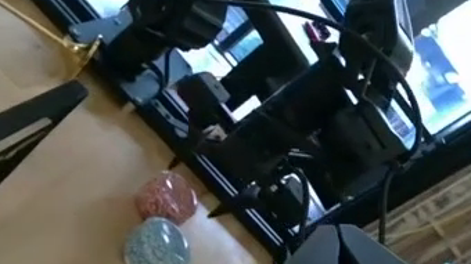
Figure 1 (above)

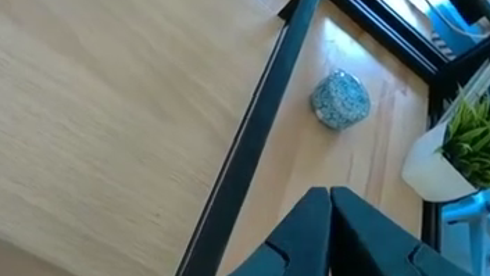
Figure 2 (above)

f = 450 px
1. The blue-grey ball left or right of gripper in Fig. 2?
right
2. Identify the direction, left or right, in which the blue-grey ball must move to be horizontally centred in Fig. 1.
right
